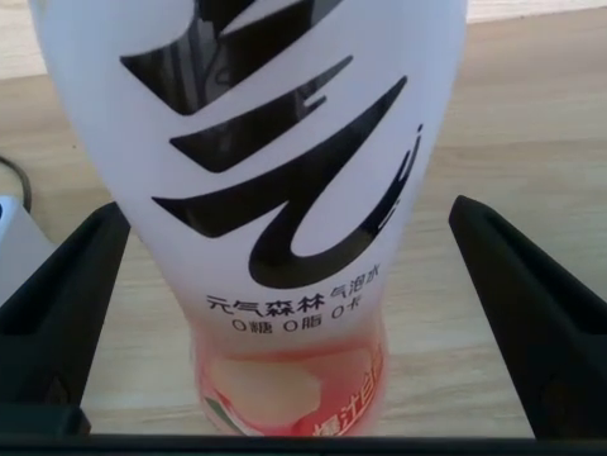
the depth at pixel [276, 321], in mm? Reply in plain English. From the viewpoint of this photo, pixel [276, 321] is 79 millimetres away.
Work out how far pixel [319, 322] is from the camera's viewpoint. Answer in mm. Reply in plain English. In this image, the depth of pixel [319, 322] is roughly 84 millimetres.
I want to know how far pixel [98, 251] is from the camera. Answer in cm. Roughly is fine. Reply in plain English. Pixel [98, 251] appears at a camera distance of 9 centimetres.
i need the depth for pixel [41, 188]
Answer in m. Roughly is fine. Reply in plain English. The distance from the camera to pixel [41, 188] is 0.29 metres.
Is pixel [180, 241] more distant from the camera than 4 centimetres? yes
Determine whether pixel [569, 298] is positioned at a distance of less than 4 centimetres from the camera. no
